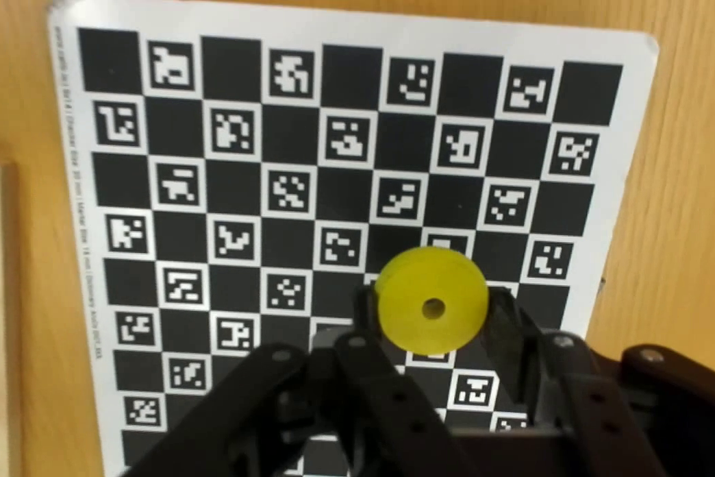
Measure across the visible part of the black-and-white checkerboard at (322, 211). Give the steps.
True size ≈ 20.1 cm
Edge pixels: (79, 242), (625, 173)
Size in the image = √((625 − 79)² + (242 − 173)²) = 550 px
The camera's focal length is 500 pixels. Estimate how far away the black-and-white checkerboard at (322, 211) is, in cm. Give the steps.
Distance = focal length × true size / size in the image = 500 × 20.1 / 550 = 18.3 cm
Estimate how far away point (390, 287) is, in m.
0.156
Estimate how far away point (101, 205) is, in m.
0.184
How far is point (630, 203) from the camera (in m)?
0.197
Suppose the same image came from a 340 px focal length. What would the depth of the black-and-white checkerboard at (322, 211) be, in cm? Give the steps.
Distance = focal length × true size / size in the image = 340 × 20.1 / 550 = 12.4 cm
